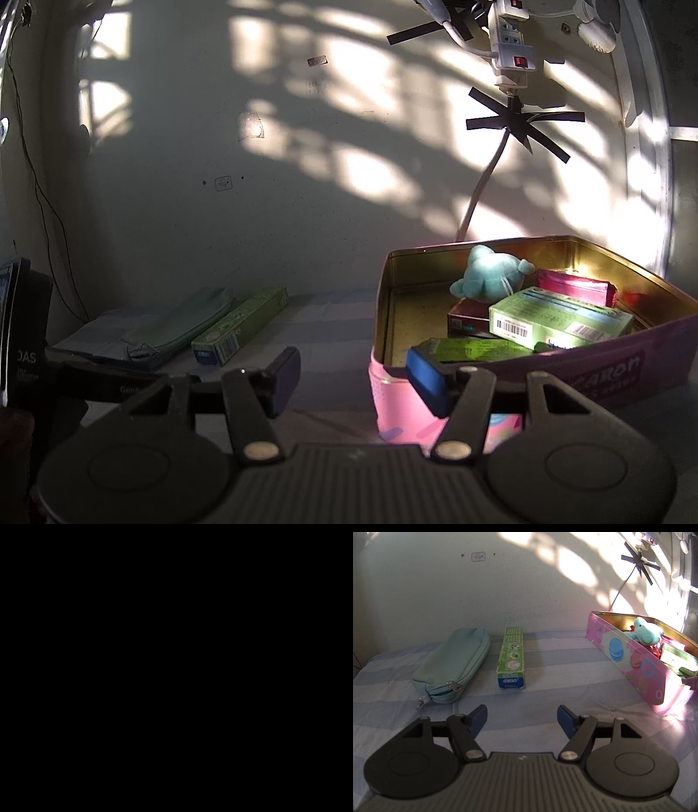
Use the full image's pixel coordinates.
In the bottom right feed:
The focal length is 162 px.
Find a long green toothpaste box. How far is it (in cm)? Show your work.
Pixel: (512, 658)
Edge pixels: (498, 658), (523, 657)
Span in the image = √((523 - 498)² + (658 - 657)²) = 25 px
Physical span ≈ 4.1 cm
Depth = focal length × physical span / span in the image = 162 × 4.1 / 25 = 26.6 cm
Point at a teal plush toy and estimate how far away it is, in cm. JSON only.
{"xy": [643, 632], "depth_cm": 28.8}
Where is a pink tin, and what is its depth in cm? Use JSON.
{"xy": [633, 661], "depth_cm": 23.1}
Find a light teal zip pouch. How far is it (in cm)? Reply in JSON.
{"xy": [454, 665], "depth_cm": 25.9}
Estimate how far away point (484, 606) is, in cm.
38.6
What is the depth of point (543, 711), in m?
0.207
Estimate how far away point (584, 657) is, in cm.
31.5
